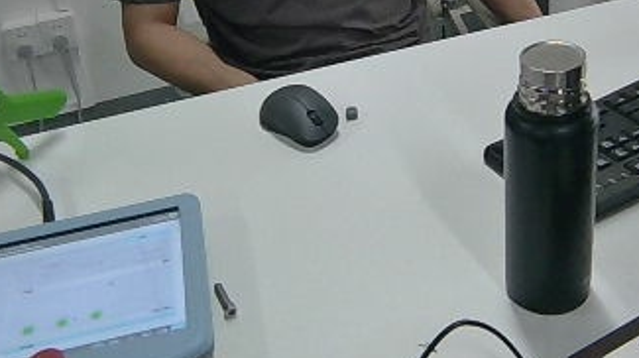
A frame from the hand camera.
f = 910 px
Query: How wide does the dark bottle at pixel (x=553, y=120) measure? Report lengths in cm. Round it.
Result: 7 centimetres
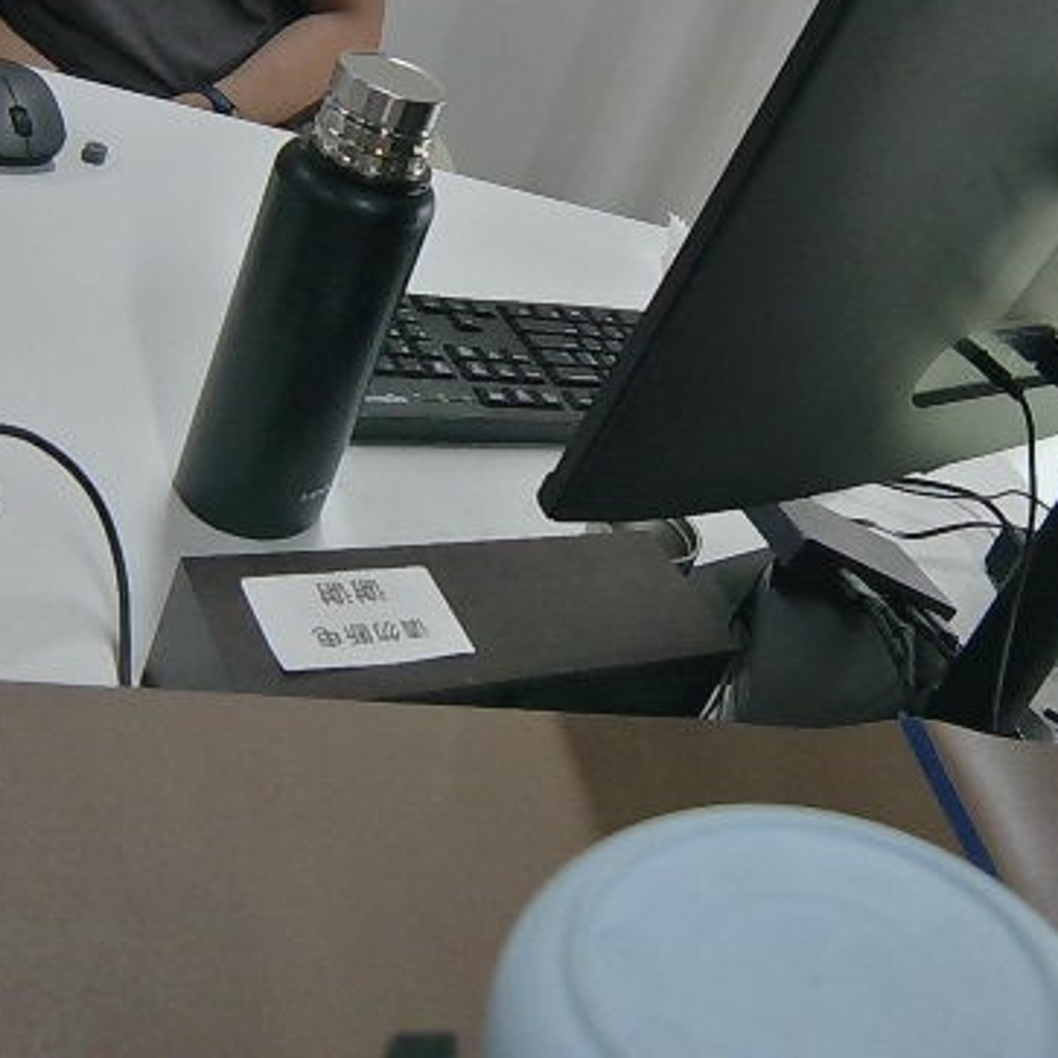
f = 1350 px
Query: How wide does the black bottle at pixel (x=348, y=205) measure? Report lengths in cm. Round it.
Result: 7 centimetres
